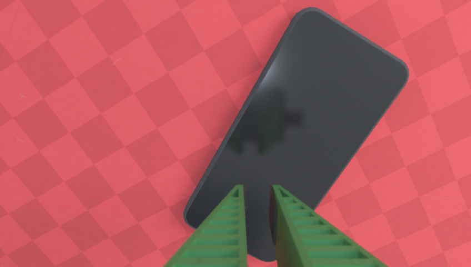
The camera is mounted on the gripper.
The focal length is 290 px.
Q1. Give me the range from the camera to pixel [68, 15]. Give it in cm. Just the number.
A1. 15.0

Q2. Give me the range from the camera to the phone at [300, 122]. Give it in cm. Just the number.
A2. 15.6

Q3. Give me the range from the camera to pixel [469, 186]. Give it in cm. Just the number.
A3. 17.5

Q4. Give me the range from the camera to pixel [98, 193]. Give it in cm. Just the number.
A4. 18.0

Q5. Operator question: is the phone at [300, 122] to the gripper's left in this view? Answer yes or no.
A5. no

